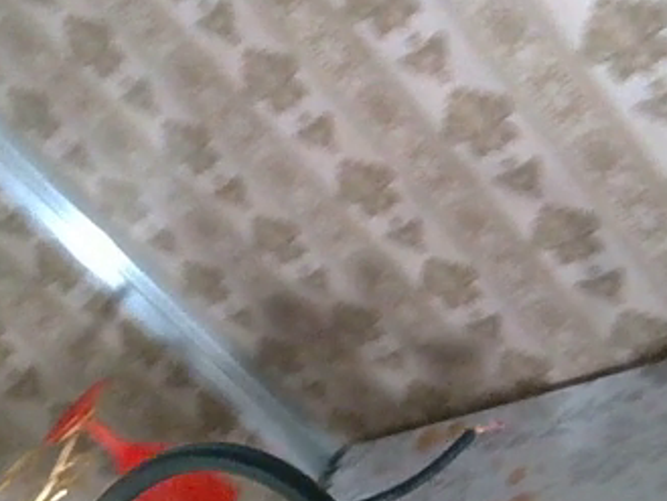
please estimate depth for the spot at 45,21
Around 80.2 centimetres.
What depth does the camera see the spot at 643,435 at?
About 68.5 centimetres.
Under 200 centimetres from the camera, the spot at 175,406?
Yes.
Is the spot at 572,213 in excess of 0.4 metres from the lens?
Yes.
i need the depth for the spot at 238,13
71.0 centimetres or so.
